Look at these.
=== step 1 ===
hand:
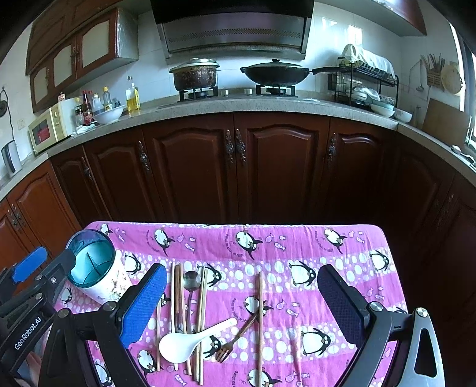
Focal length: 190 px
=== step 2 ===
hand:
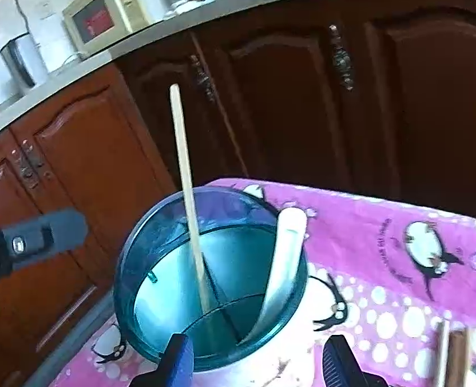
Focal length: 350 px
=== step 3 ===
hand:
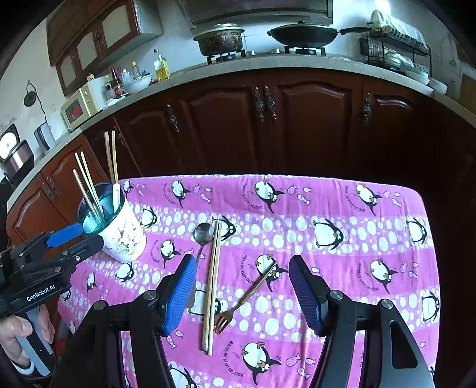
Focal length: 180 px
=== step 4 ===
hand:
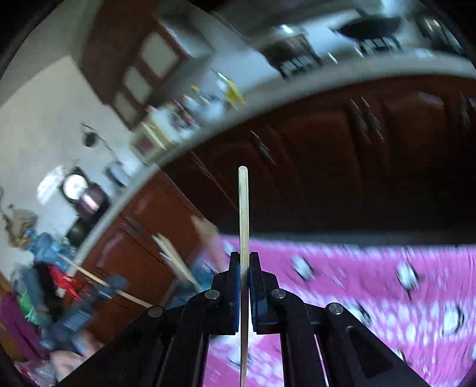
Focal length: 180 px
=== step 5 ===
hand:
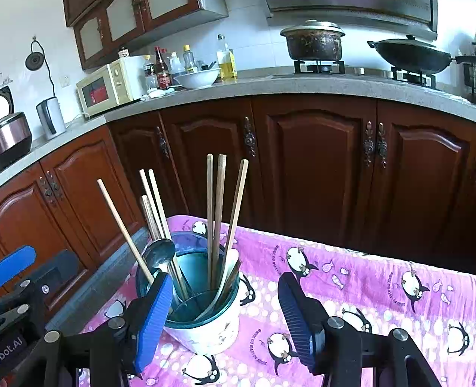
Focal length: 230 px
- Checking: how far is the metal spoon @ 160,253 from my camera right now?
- about 249 mm
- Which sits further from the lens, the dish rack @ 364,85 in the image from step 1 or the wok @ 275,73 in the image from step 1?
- the dish rack
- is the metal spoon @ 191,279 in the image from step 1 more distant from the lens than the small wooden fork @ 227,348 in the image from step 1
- yes
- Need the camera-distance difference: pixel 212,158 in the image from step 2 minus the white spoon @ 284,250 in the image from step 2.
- about 941 mm
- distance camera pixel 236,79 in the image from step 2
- about 874 mm
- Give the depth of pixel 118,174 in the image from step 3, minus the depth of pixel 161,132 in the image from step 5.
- 150 mm
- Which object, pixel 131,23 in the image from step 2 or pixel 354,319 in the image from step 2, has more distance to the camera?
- pixel 131,23 in the image from step 2
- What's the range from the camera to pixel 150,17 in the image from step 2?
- about 1162 mm
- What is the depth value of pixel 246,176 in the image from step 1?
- about 830 mm
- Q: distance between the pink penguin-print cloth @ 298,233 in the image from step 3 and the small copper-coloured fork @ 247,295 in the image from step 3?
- about 133 mm
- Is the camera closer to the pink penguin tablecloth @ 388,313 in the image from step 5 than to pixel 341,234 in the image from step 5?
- yes
